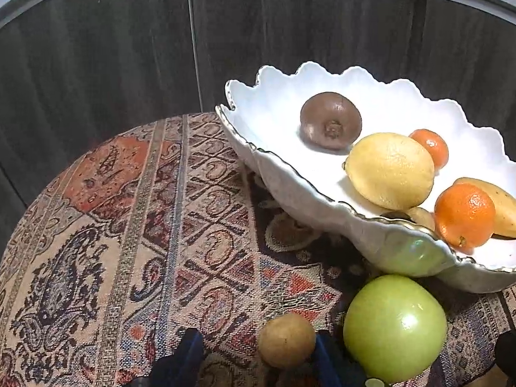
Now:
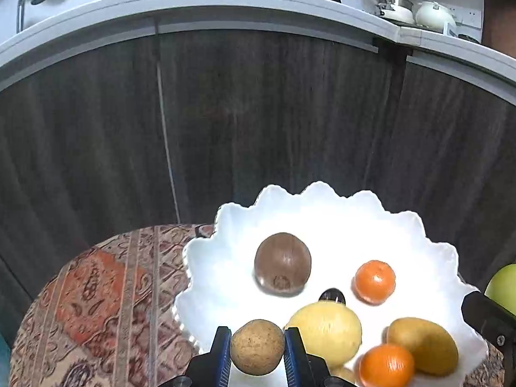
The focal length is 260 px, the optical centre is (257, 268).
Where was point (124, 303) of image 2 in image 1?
[146, 168]
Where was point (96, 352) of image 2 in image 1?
[106, 215]
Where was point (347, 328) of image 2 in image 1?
[419, 153]
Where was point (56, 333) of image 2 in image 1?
[60, 209]
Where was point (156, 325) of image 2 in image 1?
[185, 180]
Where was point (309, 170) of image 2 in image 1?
hidden
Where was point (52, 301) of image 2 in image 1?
[61, 185]
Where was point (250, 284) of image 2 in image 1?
[297, 141]
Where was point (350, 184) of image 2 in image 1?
hidden
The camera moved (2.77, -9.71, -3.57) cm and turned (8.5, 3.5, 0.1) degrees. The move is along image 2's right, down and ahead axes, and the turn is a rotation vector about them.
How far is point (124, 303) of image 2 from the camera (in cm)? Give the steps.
In image 1: (146, 168)
Lens distortion: too large to triangulate
Depth: about 25.1 cm
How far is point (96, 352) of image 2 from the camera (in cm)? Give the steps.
In image 1: (106, 215)
Lens distortion: too large to triangulate
Depth: about 20.7 cm
